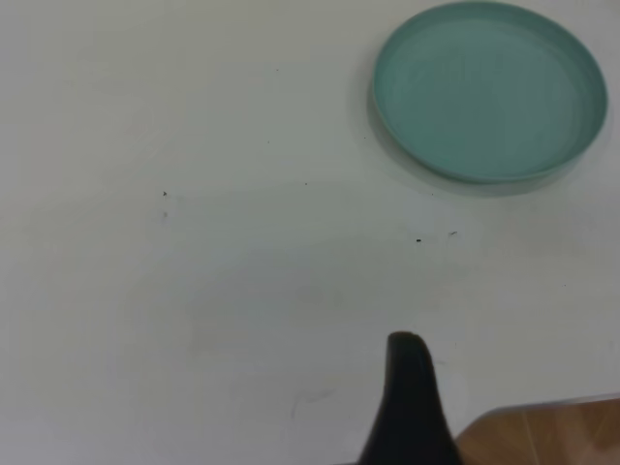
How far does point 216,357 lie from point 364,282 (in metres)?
0.124

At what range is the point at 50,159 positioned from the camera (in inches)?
20.06

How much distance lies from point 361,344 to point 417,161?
167 mm

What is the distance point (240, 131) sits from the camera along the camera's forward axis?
520mm

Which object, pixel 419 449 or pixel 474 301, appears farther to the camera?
pixel 474 301

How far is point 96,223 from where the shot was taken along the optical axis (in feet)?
1.580

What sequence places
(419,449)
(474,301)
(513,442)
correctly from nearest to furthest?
(419,449), (513,442), (474,301)

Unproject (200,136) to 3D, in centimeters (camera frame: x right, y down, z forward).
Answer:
(-10.2, -9.0, 51.8)

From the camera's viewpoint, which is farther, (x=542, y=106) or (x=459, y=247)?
(x=542, y=106)

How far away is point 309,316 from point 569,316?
190 mm

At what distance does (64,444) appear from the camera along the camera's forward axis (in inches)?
15.97

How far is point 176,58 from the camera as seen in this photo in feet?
1.829

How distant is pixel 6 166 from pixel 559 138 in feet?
1.538

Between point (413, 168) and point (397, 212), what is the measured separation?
0.045 metres

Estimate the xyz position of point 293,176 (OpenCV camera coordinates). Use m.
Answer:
(-0.020, -0.053, 0.498)

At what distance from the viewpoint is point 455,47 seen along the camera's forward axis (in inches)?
21.88

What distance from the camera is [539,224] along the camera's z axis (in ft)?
1.551

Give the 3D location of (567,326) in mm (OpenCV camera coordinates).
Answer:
(182, 64, 436)

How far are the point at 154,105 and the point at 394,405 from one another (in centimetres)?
48.7

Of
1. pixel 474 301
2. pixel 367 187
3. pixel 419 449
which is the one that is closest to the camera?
pixel 419 449

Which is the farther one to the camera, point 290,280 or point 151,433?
point 290,280

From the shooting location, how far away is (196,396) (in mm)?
418

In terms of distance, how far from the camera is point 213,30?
1.878 feet
